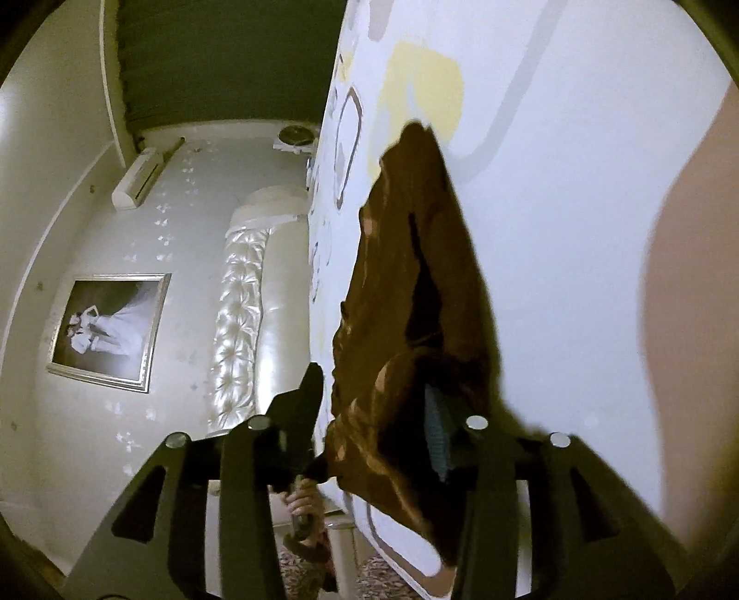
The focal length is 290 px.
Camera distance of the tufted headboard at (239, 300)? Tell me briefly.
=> It's roughly 1.44 m from the lens.
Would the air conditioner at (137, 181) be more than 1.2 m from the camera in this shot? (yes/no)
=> yes
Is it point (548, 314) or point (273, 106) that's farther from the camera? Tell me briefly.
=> Looks like point (273, 106).
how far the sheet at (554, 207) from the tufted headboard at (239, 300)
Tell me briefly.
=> 1.56 m
